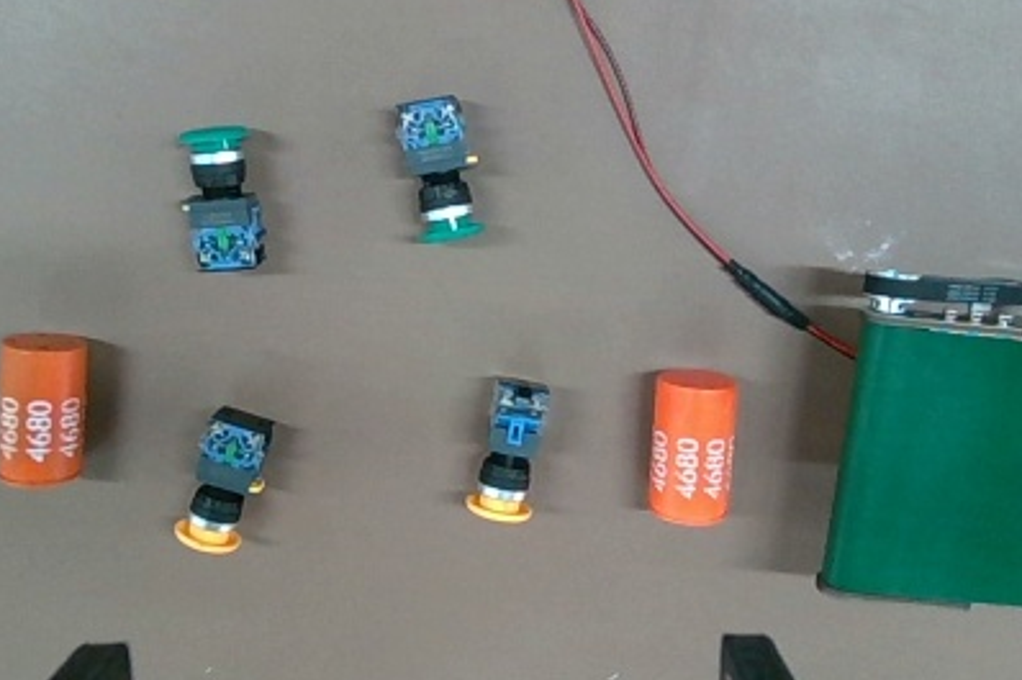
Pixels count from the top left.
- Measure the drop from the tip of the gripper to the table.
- Approx. 421 mm
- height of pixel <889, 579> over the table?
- Approx. 69 mm
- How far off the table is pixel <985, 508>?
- Approx. 70 mm
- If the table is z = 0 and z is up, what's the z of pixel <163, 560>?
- Approx. 0 mm
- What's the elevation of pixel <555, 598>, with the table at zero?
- Approx. 0 mm
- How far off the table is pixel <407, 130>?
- Approx. 26 mm
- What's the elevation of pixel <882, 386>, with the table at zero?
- Approx. 67 mm
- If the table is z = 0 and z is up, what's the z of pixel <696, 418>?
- Approx. 44 mm
